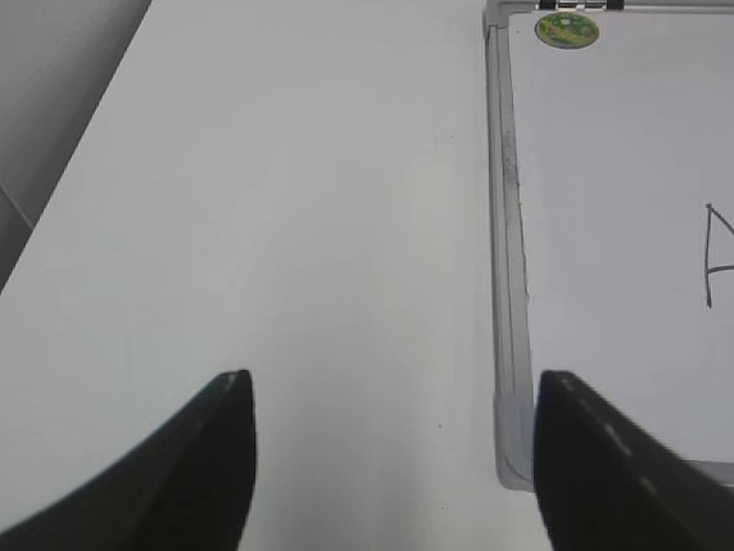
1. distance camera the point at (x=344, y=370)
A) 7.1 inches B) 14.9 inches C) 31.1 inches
B
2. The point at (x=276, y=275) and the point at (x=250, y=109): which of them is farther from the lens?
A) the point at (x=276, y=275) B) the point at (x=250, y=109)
B
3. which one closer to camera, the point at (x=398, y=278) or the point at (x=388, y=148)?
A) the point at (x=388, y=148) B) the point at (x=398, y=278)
B
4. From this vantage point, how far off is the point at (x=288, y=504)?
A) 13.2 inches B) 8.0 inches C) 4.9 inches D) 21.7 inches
A
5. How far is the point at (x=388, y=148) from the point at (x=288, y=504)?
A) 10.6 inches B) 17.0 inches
A
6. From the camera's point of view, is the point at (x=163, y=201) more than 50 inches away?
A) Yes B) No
B
